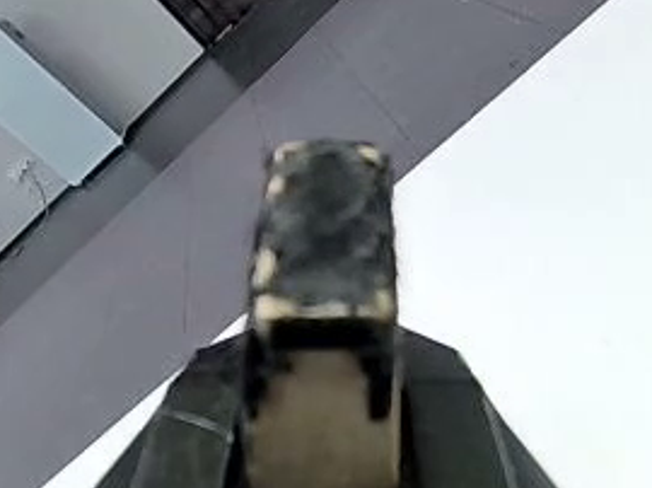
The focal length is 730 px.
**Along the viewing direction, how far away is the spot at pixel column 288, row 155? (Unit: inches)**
Roughly 3.0 inches.

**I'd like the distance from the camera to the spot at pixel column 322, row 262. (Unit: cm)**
Roughly 6.3 centimeters.

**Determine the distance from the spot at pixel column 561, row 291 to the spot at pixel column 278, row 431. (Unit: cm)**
Roughly 20.1 centimeters.

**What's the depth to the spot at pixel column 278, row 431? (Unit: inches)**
Roughly 2.4 inches.

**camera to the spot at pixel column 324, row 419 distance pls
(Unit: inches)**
Roughly 2.4 inches.

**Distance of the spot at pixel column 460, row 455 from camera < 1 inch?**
No.

